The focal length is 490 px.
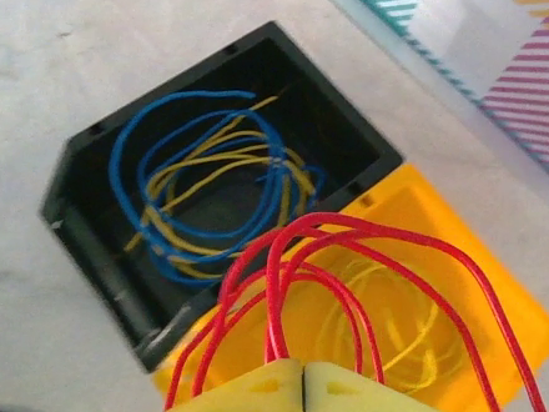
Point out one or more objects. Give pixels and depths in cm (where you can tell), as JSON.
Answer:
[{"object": "black bin", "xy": [165, 89], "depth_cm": 27.8}, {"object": "blue cable", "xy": [189, 94]}, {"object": "orange bin", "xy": [497, 321]}, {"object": "red cable", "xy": [327, 230]}]

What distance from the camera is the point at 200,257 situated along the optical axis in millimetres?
283

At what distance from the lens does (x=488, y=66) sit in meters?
0.362

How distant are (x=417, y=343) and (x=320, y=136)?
0.139m

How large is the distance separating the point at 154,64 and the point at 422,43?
219mm

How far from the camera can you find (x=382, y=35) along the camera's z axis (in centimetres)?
41.2

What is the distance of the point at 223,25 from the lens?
1.290 feet

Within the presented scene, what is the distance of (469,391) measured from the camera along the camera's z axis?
9.79 inches

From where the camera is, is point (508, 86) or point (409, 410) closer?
point (409, 410)

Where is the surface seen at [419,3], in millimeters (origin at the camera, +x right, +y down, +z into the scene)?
(114, -159, 378)

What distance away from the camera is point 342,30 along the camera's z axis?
39.5 centimetres

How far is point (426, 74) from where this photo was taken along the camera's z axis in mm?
401

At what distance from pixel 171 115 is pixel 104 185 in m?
0.060

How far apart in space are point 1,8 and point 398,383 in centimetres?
40.3

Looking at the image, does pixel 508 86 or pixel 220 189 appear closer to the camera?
pixel 220 189

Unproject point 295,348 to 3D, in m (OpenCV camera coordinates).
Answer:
(0.013, 0.088, 0.301)

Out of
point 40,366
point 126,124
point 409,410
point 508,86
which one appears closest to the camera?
point 409,410

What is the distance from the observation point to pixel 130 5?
1.304 feet
